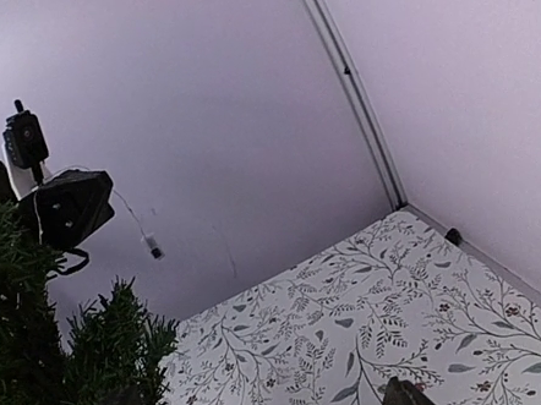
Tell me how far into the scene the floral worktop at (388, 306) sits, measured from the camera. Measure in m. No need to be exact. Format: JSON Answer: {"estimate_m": 0.56}
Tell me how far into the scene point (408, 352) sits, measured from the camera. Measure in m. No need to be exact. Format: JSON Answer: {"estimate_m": 0.46}
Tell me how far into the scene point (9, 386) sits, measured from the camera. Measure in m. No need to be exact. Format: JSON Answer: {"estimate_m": 0.21}
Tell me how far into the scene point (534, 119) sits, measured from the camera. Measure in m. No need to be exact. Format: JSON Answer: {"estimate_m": 0.34}
